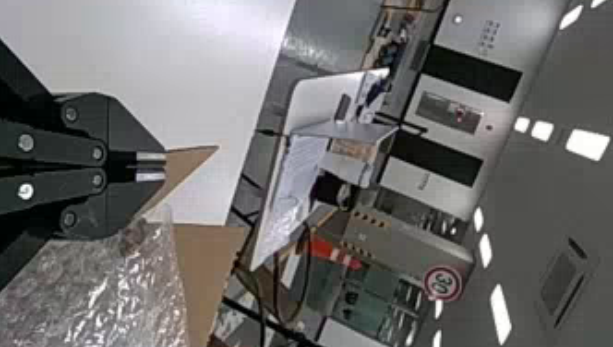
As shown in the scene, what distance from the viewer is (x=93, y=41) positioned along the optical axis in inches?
12.32

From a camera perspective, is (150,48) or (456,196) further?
(456,196)

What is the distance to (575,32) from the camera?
704.4 cm

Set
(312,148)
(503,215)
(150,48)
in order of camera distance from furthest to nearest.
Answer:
1. (503,215)
2. (312,148)
3. (150,48)

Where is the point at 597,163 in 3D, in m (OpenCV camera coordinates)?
(3.091, -0.107, 4.072)

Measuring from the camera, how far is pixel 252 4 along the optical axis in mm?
475

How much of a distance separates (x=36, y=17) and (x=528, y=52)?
10.215 m

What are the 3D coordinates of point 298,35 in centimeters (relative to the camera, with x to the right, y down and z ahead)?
(-5.5, -95.1, 274.6)

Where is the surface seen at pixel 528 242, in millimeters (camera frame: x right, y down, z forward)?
(2933, 916, 5126)

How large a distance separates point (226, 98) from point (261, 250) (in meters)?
0.785

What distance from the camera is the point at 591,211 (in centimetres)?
376.1

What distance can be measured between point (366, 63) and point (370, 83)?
294.6 centimetres

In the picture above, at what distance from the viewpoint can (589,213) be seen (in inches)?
148.74

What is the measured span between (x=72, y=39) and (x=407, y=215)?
1030.4cm

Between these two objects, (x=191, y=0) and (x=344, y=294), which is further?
(x=344, y=294)

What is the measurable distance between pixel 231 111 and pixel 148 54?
0.174 meters

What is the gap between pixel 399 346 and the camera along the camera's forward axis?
10.217m

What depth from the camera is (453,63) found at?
9244 millimetres

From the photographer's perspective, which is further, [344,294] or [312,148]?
[344,294]

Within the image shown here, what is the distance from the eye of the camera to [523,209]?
5.943 meters

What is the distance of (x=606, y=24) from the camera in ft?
18.194

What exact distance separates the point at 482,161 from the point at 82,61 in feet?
33.225

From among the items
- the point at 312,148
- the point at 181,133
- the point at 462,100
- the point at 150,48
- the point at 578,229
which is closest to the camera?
the point at 150,48
